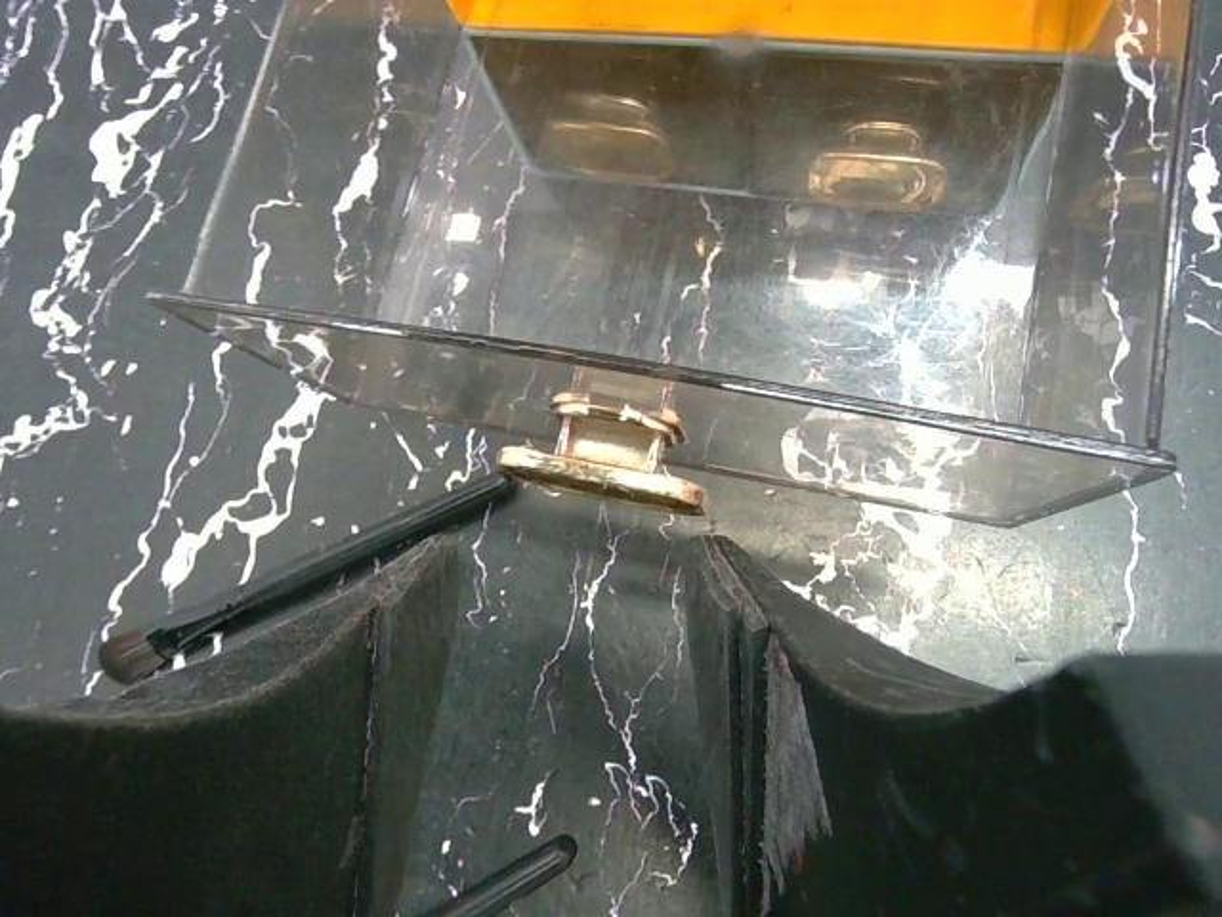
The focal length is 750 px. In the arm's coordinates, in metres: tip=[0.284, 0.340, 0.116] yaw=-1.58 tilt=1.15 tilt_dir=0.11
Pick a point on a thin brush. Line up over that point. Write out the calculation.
Thin brush: at (134, 654)
Going straight down, the gripper lands at: (654, 593)
Gap right in the image ≈ -0.185 m
Gap up in the image ≈ -0.019 m
Image right, in the arm's axes = (cos(yaw), sin(yaw)) = (cos(-1.58), sin(-1.58)) = (-0.009, -1.000)
Image up, in the arm's axes = (-sin(yaw), cos(yaw)) = (1.000, -0.009)
Move = gap right * image right + gap up * image up = -0.185 * (-0.009, -1.000) + (-0.019) * (1.000, -0.009) = (-0.017, 0.185) m
New position = tip + move = (0.284, 0.340) + (-0.017, 0.185) = (0.267, 0.525) m
Length of the move = sqrt((-0.017)^2 + 0.185^2) = 0.186 m
Lined up already (within 0.02 m)? 0.186 >= 0.02, so no
